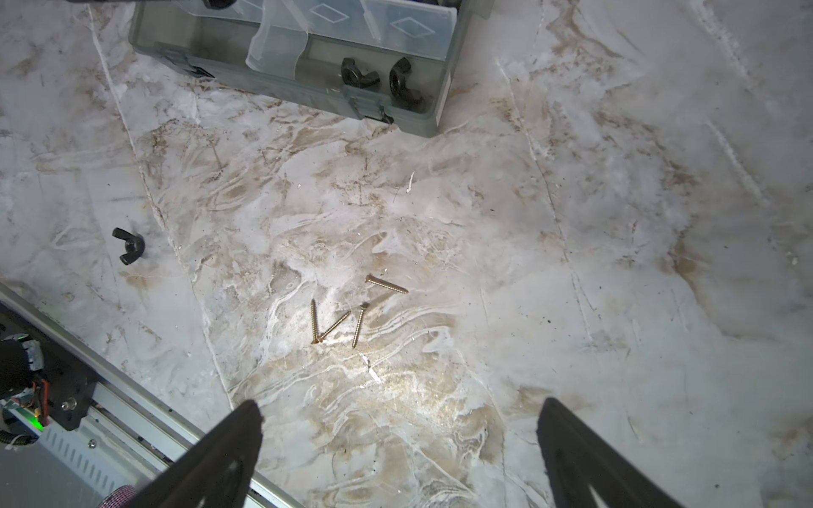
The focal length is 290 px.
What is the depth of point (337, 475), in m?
0.269
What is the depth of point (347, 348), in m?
0.267
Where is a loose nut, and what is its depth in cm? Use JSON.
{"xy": [128, 246], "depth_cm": 31.7}
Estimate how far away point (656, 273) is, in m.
0.213
